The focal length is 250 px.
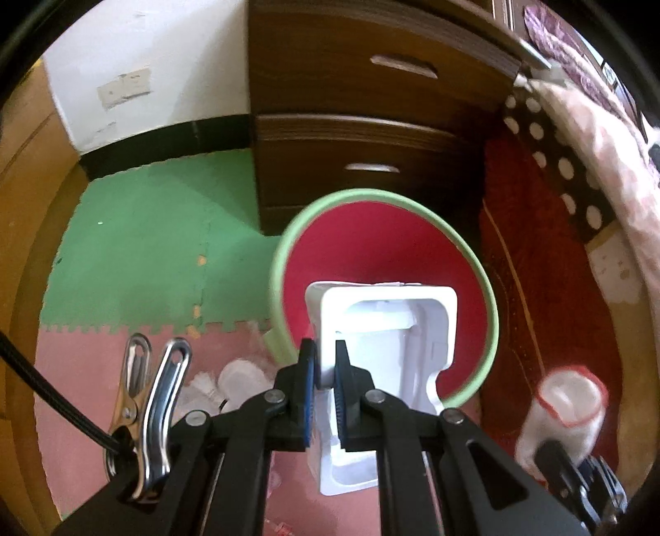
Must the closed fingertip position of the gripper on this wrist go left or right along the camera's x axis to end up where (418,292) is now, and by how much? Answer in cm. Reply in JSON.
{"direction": "right", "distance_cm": 5.2}

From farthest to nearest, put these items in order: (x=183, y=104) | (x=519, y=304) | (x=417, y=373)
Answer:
(x=183, y=104)
(x=519, y=304)
(x=417, y=373)

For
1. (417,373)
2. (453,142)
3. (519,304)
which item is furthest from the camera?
(453,142)

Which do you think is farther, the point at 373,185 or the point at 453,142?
the point at 373,185

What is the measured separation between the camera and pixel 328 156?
39.6 centimetres

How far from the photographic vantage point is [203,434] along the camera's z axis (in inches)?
2.44

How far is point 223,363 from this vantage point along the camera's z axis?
0.430 metres

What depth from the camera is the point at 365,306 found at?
14.0 cm

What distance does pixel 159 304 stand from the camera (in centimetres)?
46.0

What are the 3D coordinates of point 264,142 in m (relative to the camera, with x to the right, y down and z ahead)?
(-0.089, -0.214, 0.348)

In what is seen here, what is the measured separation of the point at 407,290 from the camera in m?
0.126

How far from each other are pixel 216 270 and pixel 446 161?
52.7cm

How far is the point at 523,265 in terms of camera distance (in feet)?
1.038

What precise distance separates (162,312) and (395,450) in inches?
20.91

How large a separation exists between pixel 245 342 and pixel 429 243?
360mm

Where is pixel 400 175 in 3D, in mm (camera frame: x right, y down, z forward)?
(157, -207, 457)

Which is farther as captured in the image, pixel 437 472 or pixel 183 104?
pixel 183 104

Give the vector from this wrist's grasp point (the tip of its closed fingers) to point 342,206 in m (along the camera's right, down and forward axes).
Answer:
(0.026, -0.124, 0.169)

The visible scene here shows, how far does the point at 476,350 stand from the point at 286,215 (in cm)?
43.8

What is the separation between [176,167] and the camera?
25.20 inches

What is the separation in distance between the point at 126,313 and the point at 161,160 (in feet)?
1.746

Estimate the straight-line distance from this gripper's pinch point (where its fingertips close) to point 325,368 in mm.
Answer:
20

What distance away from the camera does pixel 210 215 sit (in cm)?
57.2

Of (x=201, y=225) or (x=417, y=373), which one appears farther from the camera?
(x=201, y=225)

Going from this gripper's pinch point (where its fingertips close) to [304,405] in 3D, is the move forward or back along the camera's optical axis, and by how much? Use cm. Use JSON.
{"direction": "back", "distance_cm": 5.0}

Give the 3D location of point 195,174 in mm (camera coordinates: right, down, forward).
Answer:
(-367, -308, 630)

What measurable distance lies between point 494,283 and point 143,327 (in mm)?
696
